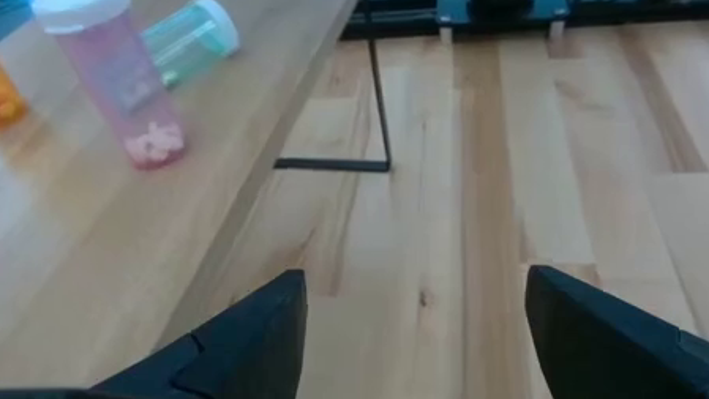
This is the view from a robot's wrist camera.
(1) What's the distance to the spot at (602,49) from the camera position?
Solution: Looks like 0.469 m.
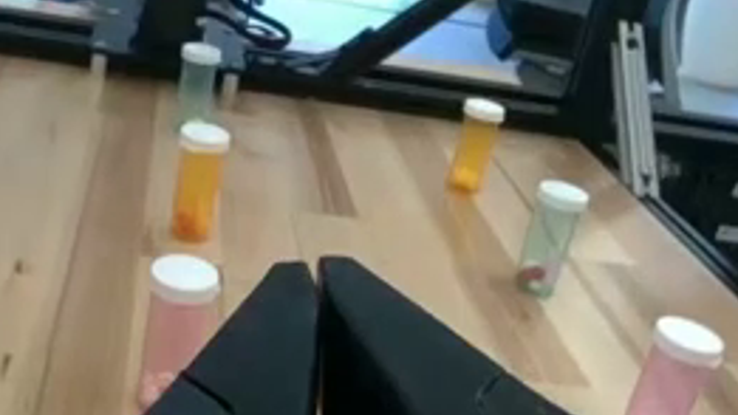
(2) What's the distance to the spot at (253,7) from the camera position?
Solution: Looks like 0.755 m.
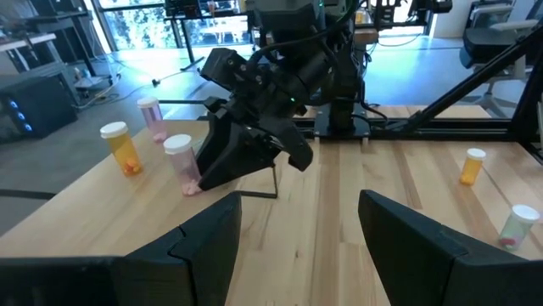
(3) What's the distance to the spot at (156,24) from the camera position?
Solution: Looks like 4.477 m.
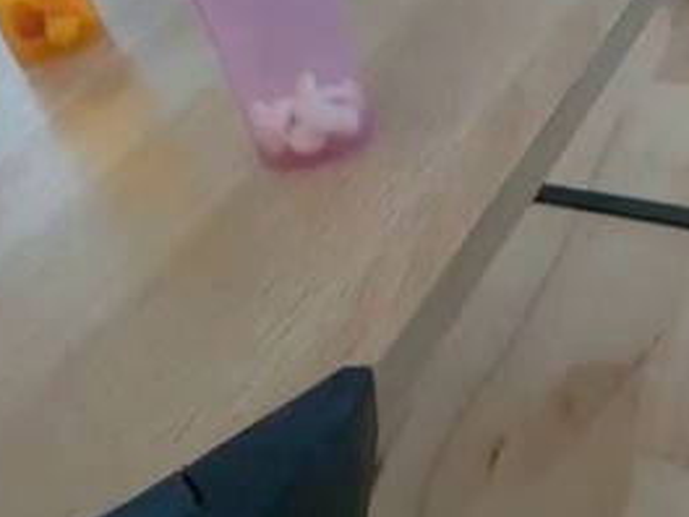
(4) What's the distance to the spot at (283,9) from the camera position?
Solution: Looks like 0.143 m.
